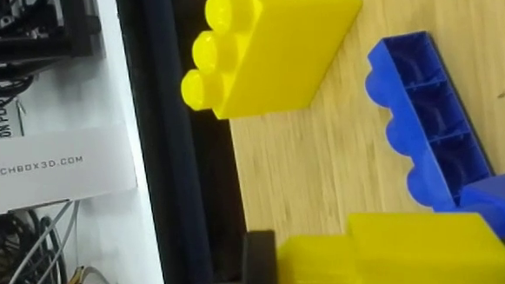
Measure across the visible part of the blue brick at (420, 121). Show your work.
Physical span ≈ 4.6 cm
Edges: (388, 137), (461, 103)
Span in the image = √((461 - 388)² + (137 - 103)²) = 81 px
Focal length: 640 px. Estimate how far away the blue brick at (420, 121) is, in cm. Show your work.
Distance from the camera = focal length · physical span / span in the image = 640 · 4.6 / 81 = 36.3 cm
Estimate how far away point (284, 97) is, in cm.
46.3
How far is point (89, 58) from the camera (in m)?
0.784
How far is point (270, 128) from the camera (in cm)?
54.2
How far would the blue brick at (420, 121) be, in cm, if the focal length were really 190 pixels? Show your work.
Distance from the camera = focal length · physical span / span in the image = 190 · 4.6 / 81 = 10.8 cm
